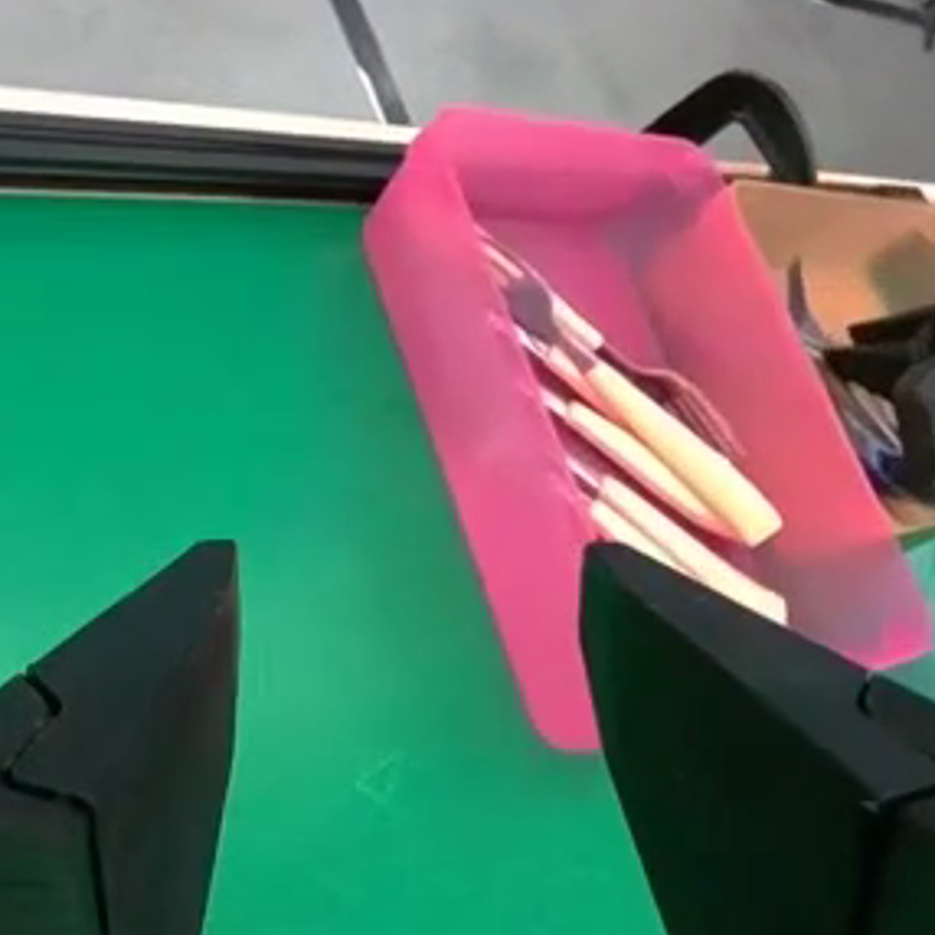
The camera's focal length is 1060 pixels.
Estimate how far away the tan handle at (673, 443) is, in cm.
48.9
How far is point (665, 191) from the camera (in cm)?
53.9
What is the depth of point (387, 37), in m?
2.00
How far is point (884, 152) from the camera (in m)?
2.98
